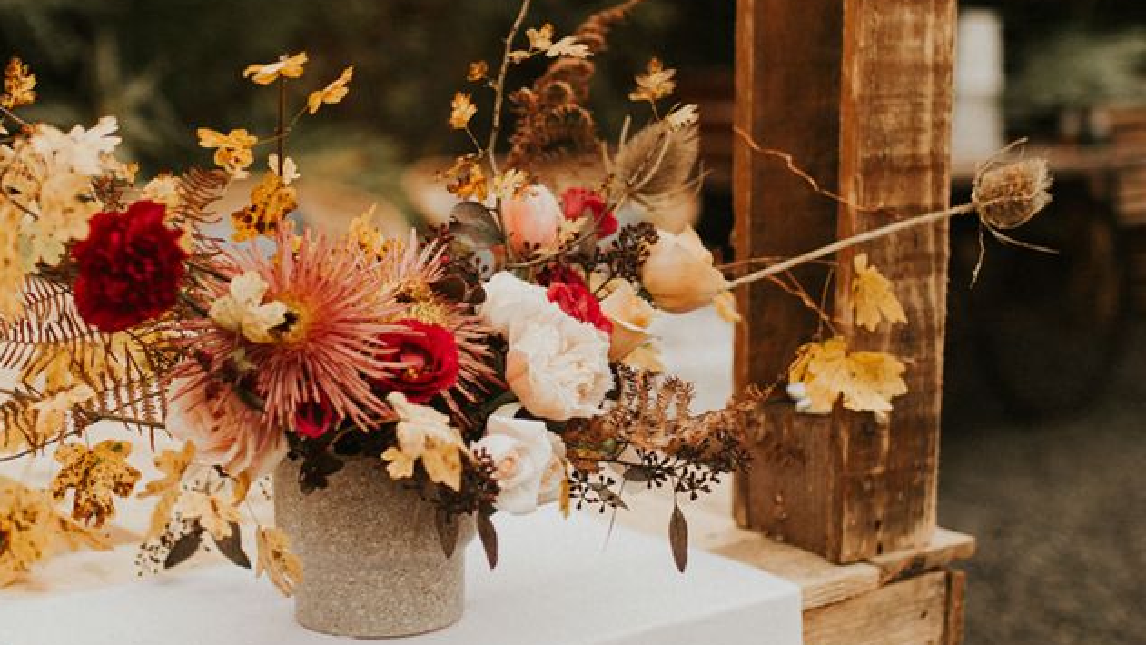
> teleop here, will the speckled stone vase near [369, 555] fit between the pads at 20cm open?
yes
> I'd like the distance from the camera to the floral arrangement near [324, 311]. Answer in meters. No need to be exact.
1.56m
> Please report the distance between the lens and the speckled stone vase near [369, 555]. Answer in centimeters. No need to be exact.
167cm
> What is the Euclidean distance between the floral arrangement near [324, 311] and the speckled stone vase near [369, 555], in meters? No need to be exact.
0.20m
